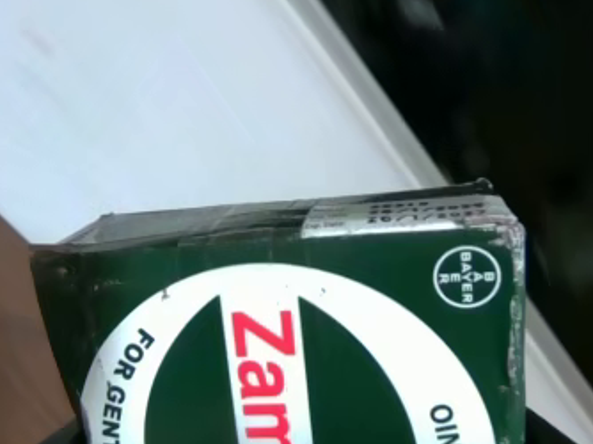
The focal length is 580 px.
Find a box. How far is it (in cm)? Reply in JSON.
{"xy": [288, 334], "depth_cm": 7.5}
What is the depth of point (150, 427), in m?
0.080
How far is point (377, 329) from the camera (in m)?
0.073
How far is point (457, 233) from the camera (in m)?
0.070
